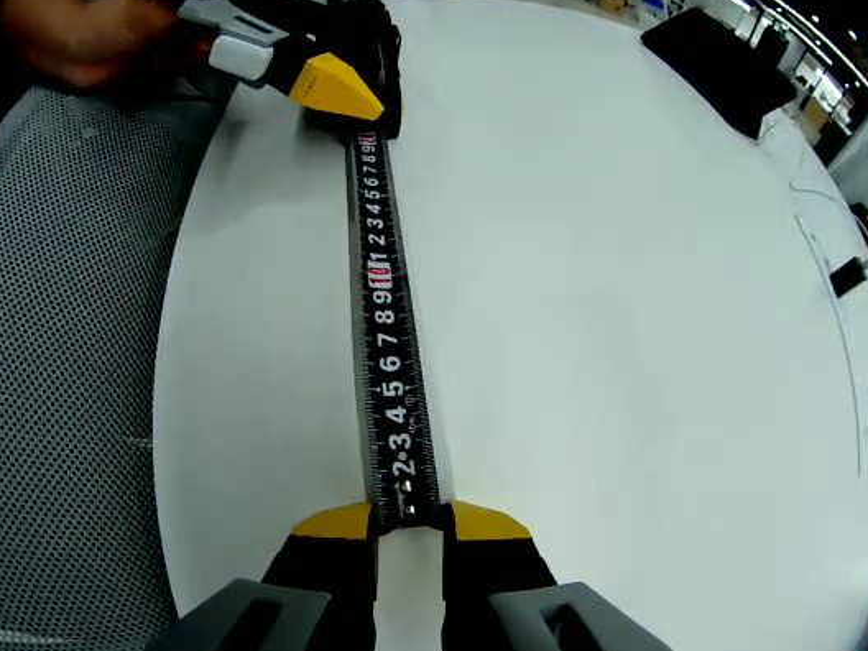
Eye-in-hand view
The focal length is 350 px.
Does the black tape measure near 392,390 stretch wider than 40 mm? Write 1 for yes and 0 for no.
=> 0
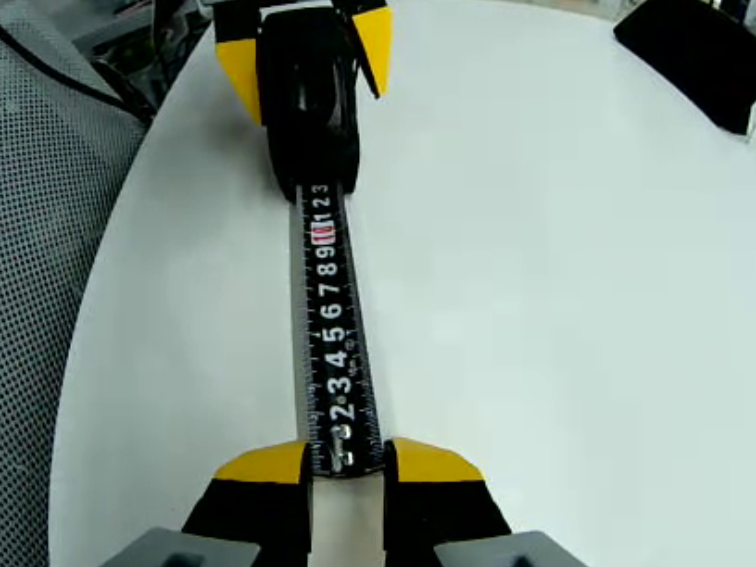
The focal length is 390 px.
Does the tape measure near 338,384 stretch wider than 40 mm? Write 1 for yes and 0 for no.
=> 0
